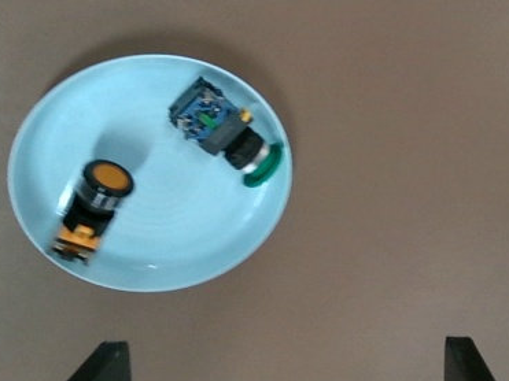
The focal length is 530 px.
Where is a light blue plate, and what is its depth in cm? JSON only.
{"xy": [190, 224], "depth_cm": 41.0}
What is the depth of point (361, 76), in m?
0.400
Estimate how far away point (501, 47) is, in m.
0.427
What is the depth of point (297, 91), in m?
0.391
